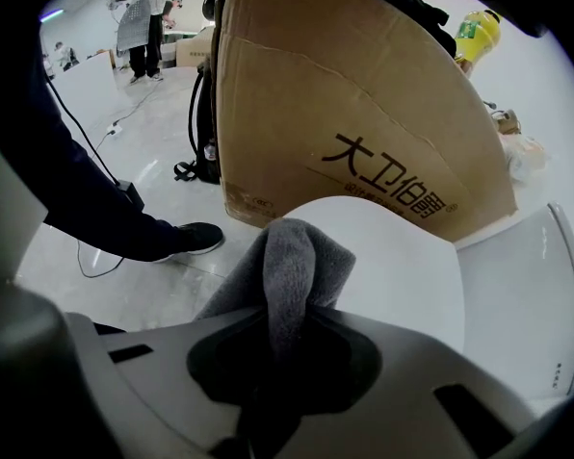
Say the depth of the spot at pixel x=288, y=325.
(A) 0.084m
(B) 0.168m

A

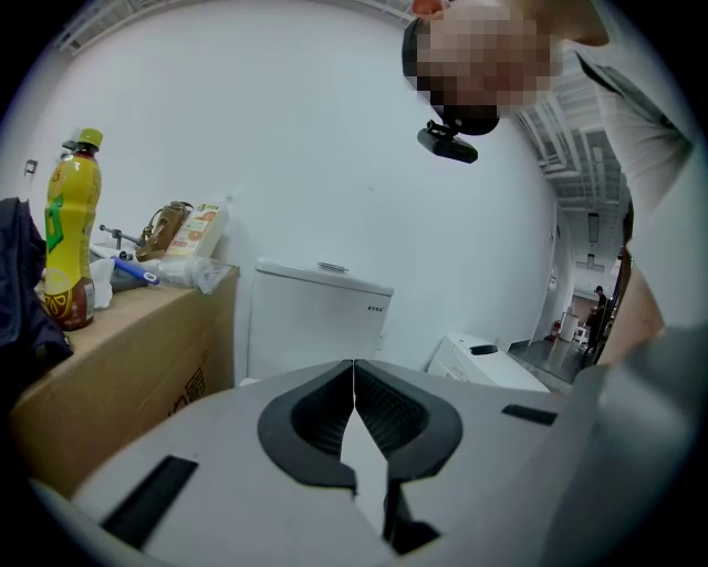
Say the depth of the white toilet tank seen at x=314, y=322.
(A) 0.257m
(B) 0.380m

B

